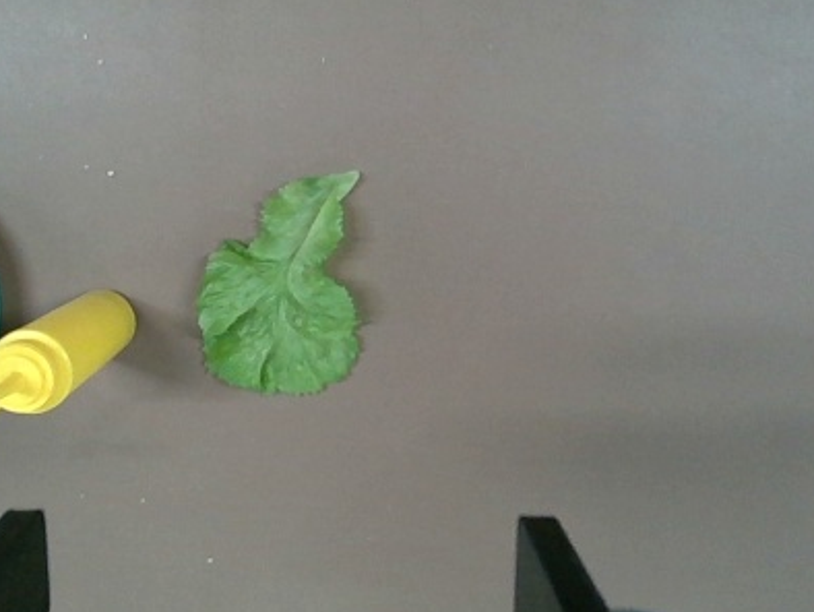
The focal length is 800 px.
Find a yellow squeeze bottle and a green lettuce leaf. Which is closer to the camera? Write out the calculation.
Yellow squeeze bottle: pixel (40, 362), depth ≈ 42.5 cm
Green lettuce leaf: pixel (279, 323), depth ≈ 55.9 cm
Depths: 42.5 < 55.9
Closer to the camera: yellow squeeze bottle
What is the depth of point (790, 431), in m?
0.566
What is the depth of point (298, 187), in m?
0.555
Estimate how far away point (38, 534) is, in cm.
14.5
